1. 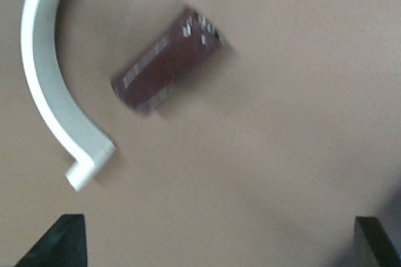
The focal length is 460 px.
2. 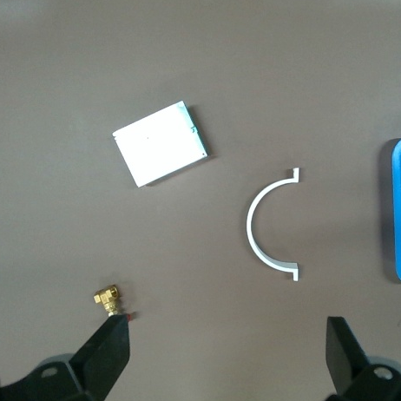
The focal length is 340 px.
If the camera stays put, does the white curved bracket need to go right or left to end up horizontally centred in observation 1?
Right.

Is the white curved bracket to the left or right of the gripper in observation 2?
Right.

